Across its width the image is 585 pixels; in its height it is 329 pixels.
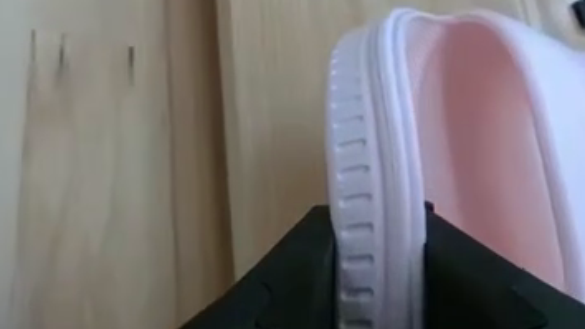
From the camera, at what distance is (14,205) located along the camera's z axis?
0.181 metres

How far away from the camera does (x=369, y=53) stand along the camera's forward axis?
10.8cm

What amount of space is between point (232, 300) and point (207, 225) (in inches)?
5.85

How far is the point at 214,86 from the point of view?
23.6 cm

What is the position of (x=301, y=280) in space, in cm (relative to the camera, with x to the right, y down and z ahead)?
(0.1, 1.6, 7.4)

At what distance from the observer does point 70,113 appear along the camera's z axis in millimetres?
200

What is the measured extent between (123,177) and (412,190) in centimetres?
13.9

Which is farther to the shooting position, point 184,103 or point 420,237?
point 184,103

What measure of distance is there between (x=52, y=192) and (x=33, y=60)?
0.051 metres

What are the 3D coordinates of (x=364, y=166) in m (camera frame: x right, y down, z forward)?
(0.013, 0.000, 0.096)

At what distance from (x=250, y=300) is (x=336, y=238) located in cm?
2.6

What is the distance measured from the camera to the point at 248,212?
17.8 cm

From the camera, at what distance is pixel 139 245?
0.198m

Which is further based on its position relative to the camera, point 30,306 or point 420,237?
point 30,306

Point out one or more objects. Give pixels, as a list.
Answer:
- pink slide (509, 182)

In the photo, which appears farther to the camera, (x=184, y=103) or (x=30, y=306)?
(x=184, y=103)

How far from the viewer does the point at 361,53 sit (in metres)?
0.109

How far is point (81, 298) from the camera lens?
183mm
